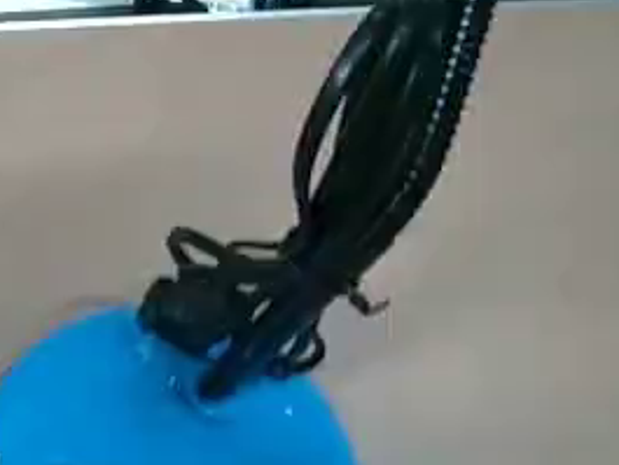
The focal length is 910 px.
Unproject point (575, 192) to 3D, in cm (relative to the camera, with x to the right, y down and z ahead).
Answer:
(13.0, -1.9, 46.2)

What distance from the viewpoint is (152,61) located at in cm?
38.7

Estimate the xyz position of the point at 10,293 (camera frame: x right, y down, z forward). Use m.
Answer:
(-0.107, 0.022, 0.314)

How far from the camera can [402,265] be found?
396 mm

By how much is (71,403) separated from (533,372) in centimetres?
20.4

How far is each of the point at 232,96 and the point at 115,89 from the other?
53 millimetres

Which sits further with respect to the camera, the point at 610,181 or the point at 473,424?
the point at 610,181

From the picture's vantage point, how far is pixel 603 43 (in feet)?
1.737

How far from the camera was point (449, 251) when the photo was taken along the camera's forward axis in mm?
410

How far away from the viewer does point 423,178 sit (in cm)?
20.2

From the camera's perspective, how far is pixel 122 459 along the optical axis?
29.2 cm

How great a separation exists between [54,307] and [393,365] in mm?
138

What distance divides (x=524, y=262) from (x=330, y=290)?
0.747 feet

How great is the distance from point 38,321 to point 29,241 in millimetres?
31

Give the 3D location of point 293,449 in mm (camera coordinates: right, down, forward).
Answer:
(-6, 77, 321)

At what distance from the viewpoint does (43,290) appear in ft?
1.047

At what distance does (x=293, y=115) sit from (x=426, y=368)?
0.409 ft

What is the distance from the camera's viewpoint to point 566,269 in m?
0.435

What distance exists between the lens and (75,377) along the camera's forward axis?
0.297m
